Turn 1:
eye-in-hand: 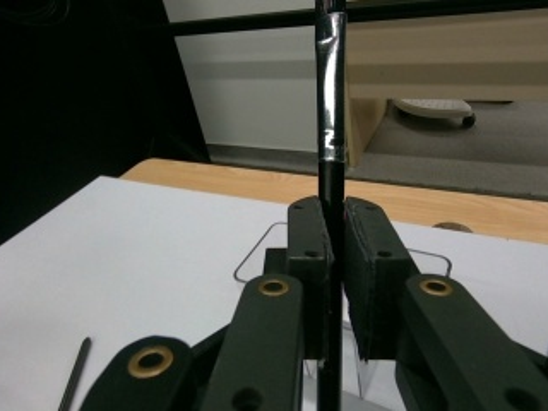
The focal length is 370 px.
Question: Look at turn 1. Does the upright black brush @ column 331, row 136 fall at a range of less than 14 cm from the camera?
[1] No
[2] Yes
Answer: 2

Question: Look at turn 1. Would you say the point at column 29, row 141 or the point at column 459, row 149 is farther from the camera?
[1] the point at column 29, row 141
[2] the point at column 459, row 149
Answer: 2

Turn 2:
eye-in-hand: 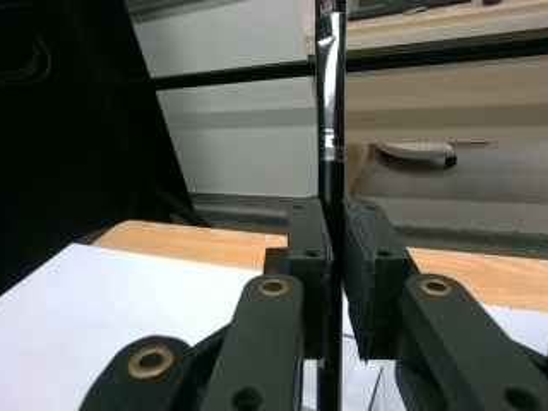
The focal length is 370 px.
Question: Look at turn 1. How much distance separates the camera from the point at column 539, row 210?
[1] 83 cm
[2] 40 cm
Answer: 2

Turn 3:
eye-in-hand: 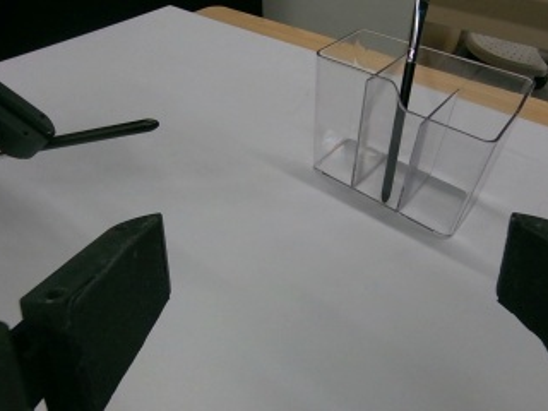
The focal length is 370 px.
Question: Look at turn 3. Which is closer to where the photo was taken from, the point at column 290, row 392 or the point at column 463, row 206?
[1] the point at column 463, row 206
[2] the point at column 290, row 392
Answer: 2

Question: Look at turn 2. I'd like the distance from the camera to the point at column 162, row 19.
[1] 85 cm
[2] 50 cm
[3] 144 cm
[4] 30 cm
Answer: 3

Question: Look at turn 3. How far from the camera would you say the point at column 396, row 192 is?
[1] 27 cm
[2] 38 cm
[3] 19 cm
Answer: 1

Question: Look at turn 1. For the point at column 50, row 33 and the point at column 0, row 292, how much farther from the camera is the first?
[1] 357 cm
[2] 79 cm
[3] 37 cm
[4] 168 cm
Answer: 2

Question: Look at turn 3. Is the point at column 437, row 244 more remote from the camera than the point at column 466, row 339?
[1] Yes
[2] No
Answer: 1

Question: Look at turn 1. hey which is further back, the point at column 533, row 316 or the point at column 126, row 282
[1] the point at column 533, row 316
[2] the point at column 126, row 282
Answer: 2

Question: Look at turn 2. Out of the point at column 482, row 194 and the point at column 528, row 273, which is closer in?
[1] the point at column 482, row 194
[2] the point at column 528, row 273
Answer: 2

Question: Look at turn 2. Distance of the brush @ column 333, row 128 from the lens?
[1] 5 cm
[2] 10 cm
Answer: 2

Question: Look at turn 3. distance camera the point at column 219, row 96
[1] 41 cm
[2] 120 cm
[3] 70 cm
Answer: 1

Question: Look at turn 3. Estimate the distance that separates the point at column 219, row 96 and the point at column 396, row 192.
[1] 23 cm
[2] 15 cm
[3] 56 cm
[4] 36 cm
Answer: 1

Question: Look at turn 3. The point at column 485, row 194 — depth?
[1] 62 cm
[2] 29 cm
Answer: 2

